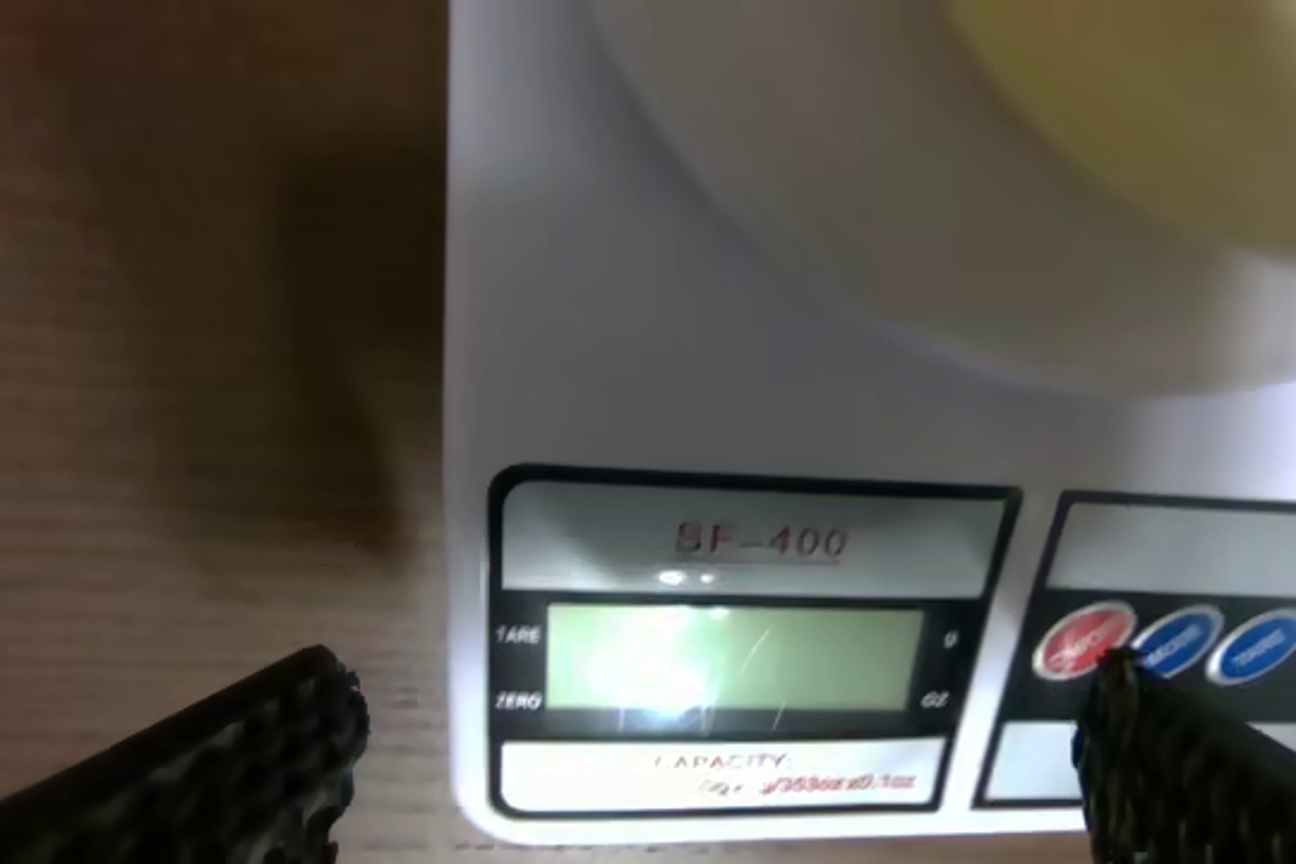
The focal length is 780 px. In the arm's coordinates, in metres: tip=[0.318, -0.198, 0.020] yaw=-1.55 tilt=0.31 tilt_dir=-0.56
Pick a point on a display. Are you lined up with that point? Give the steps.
Display: at (721, 656)
Spot straight below the gripper: (710, 667)
Error right in the picture ≈ 0.001 m
Error up in the picture ≈ 0.002 m
Picture right, in the arm's axes = (cos(yaw), sin(yaw)) = (cos(-1.55), sin(-1.55)) = (0.021, -1.000)
Picture up, in the arm's axes = (-sin(yaw), cos(yaw)) = (1.000, 0.021)
Move = error right * picture right + error up * picture up = 0.001 * (0.021, -1.000) + 0.002 * (1.000, 0.021) = (0.002, -0.001) m
Goal = tip + move = (0.318, -0.198) + (0.002, -0.001) = (0.320, -0.199) m
Distance to move = sqrt(0.002^2 + (-0.001)^2) = 0.002 m
Lined up (within 0.02 m)? 0.002 < 0.02, so yes
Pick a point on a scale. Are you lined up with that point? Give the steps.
Scale: at (750, 409)
Spot straight below the gripper: (710, 667)
Error right in the picture ≈ 0.004 m
Error up in the picture ≈ 0.037 m
Picture right, in the arm's axes = (cos(yaw), sin(yaw)) = (cos(-1.55), sin(-1.55)) = (0.021, -1.000)
Picture up, in the arm's axes = (-sin(yaw), cos(yaw)) = (1.000, 0.021)
Move = error right * picture right + error up * picture up = 0.004 * (0.021, -1.000) + 0.037 * (1.000, 0.021) = (0.037, -0.003) m
Goal = tip + move = (0.318, -0.198) + (0.037, -0.003) = (0.355, -0.201) m
Distance to move = sqrt(0.037^2 + (-0.003)^2) = 0.037 m
Lined up (within 0.02 m)? 0.037 >= 0.02, so no
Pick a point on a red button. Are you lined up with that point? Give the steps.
Red button: at (1083, 644)
Spot straight below the gripper: (710, 667)
Error right in the picture ≈ 0.055 m
Error up in the picture ≈ 0.000 m
Picture right, in the arm's axes = (cos(yaw), sin(yaw)) = (cos(-1.55), sin(-1.55)) = (0.021, -1.000)
Picture up, in the arm's axes = (-sin(yaw), cos(yaw)) = (1.000, 0.021)
Move = error right * picture right + error up * picture up = 0.055 * (0.021, -1.000) + 0.000 * (1.000, 0.021) = (0.001, -0.055) m
Goal = tip + move = (0.318, -0.198) + (0.001, -0.055) = (0.319, -0.253) m
Distance to move = sqrt(0.001^2 + (-0.055)^2) = 0.055 m
Lined up (within 0.02 m)? 0.055 >= 0.02, so no
